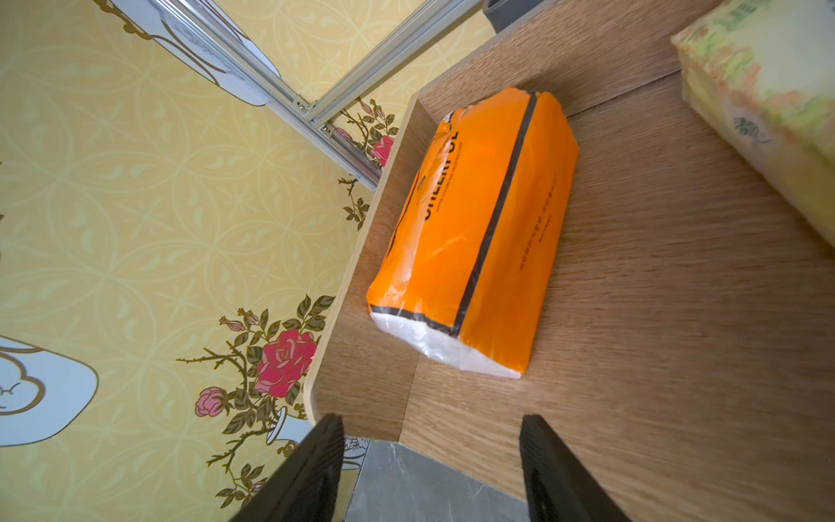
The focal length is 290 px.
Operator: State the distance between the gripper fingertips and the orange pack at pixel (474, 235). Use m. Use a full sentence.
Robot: The gap between the jaw tips and the orange pack at pixel (474, 235) is about 0.084 m.
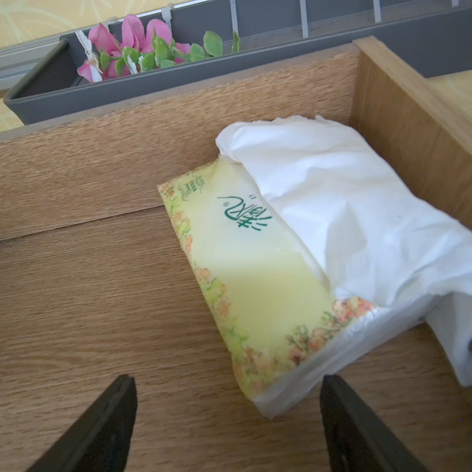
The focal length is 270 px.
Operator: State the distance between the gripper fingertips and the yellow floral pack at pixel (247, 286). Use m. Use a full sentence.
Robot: The gap between the jaw tips and the yellow floral pack at pixel (247, 286) is about 0.035 m.
